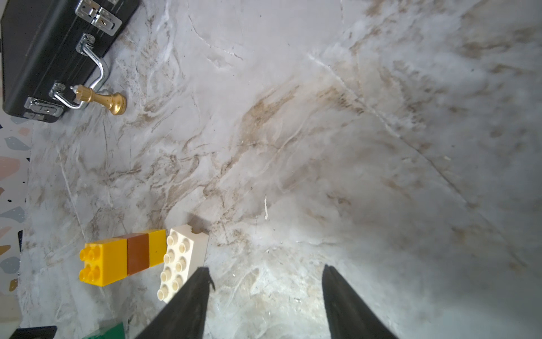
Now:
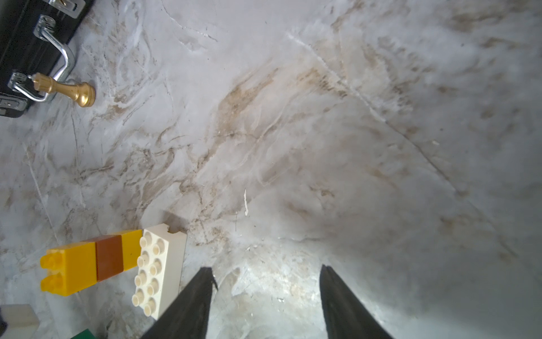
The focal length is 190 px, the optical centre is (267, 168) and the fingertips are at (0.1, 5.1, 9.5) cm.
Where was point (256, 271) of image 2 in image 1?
[275, 272]
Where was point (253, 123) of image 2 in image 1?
[274, 134]
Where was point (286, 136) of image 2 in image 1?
[305, 147]
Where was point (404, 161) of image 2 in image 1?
[417, 173]
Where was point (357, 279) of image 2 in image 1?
[372, 282]
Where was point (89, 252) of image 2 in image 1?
[122, 248]
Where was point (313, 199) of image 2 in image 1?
[330, 206]
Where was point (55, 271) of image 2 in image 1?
[93, 264]
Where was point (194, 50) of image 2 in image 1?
[220, 67]
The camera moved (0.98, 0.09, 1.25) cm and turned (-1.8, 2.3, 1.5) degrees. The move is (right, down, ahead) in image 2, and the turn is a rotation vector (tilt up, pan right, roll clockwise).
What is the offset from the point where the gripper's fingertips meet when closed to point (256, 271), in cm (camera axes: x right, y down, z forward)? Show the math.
Same point in image 1: (275, 272)
Lens distortion: small
Without the rotation = (275, 272) rotated by (1.8, -2.3, -1.5) degrees = (270, 264)
Parallax in x = 270 − 256 = 14 px
Pixels from centre = 270 − 267 = 3 px
Depth = (focal length × move right − pixels from centre × move ahead) / parallax = (190 × 0.98 − 3 × 1.25) / 14 = (186.2 − 3.75) / 14 = 182.45 / 14 = 13.0 cm
Right of the camera ≈ -0.7 cm
Down from the camera ≈ 6.6 cm
Offset = (right, down, depth) − fingertips = (-0.7, 6.6, 13.0) − (0.1, 5.1, 9.5) = (-0.8, 1.5, 3.5) cm
If I closed now, would that point be between the fingertips? no
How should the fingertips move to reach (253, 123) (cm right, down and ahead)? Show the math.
Same point in image 1: (274, 134)
Lens distortion: small, but non-square pixels can throw off triangulation
Depth by eye ≈ 14.4 cm
Right of the camera ≈ -1.1 cm
Down from the camera ≈ -3.2 cm
Offset = (right, down, depth) − fingertips = (-1.1, -3.2, 14.4) − (0.1, 5.1, 9.5) = (-1.2, -8.3, 4.9) cm
If I closed now, would that point be between the fingertips? no
